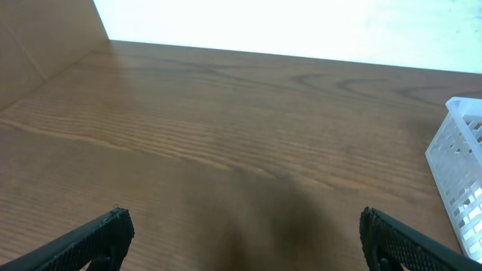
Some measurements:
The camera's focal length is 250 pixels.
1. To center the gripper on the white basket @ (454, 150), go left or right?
Right
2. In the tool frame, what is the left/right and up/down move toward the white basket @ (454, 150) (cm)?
Right: 24.8 cm, down: 6.8 cm
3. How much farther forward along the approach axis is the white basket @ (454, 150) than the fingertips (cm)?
17.7 cm
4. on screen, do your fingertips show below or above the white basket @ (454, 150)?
Below
